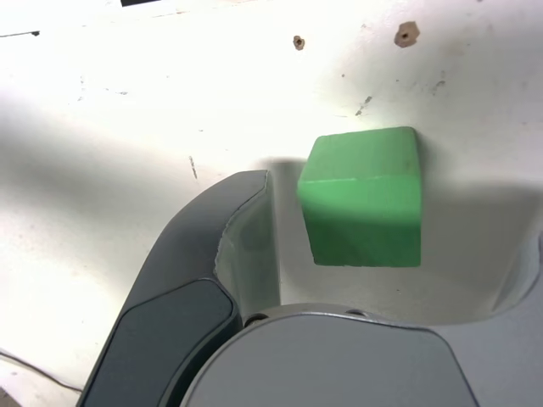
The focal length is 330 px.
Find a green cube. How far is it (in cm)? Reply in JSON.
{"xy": [359, 184], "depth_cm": 10.4}
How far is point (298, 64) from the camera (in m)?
0.131
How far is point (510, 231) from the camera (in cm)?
14.5
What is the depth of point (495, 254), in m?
0.153
